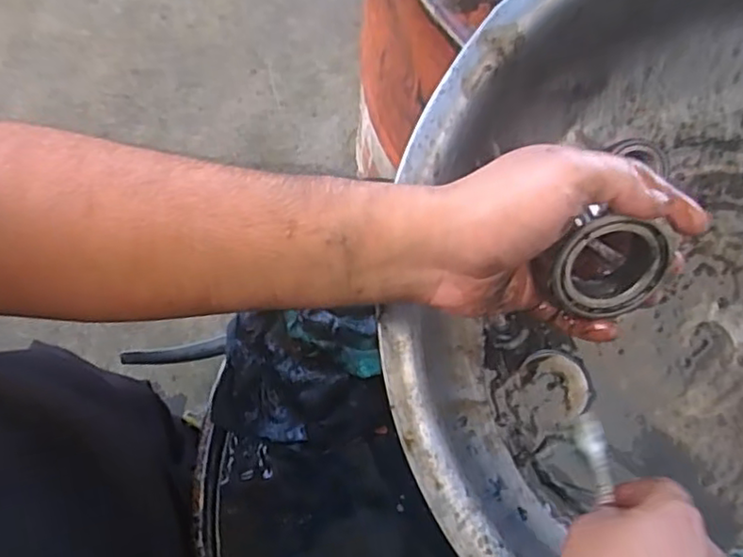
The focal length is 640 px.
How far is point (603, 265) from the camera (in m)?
0.333
